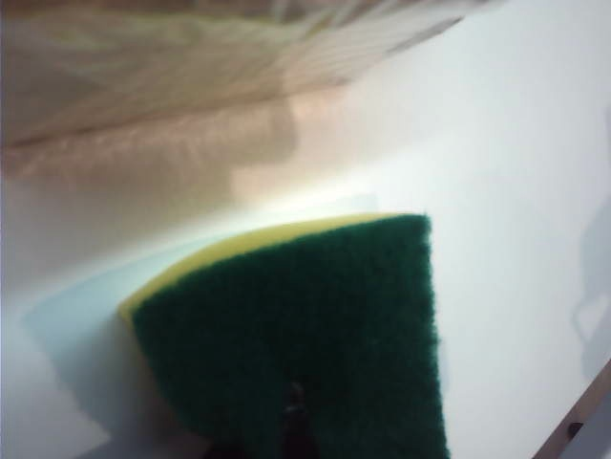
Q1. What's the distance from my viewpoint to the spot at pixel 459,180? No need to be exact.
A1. 0.16 metres

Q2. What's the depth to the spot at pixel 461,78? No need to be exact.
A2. 0.16 metres

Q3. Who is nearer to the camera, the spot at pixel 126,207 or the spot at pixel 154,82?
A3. The spot at pixel 154,82

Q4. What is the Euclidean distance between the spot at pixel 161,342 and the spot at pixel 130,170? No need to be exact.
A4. 0.04 metres

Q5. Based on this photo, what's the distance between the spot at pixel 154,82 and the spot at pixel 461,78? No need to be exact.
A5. 0.12 metres

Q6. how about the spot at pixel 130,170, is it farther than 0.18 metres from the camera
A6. No

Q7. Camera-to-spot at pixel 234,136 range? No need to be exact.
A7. 0.11 metres

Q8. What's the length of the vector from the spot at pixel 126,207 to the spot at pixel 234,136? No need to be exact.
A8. 0.03 metres

